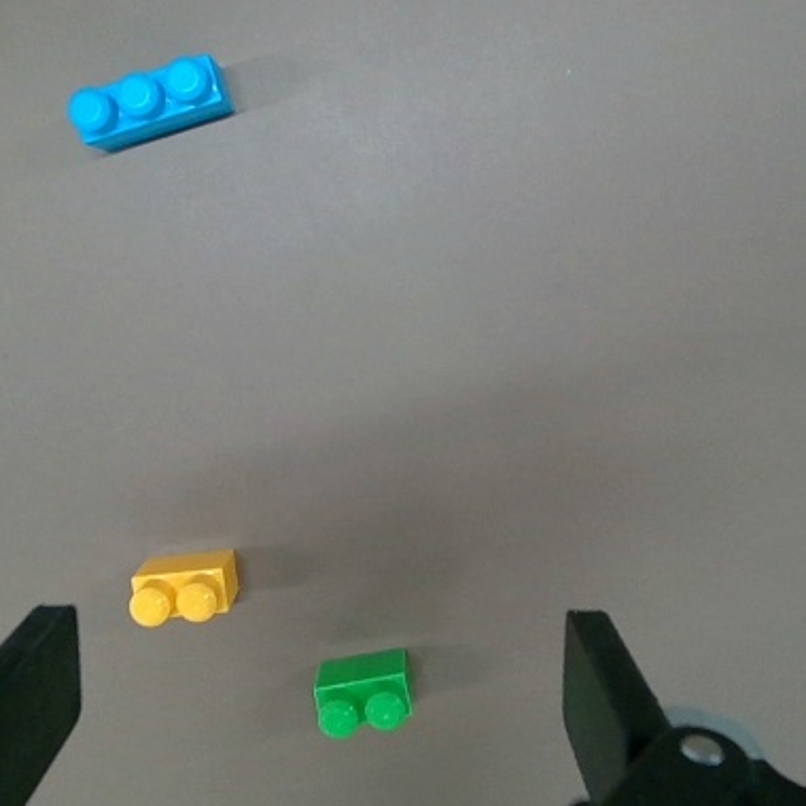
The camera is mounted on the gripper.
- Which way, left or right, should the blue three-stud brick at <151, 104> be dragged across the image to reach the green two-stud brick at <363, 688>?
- right
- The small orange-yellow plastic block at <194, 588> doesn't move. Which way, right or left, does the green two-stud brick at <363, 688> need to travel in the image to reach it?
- left
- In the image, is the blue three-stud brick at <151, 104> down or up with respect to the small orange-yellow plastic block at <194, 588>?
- up
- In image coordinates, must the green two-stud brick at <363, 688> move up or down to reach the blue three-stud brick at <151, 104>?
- up
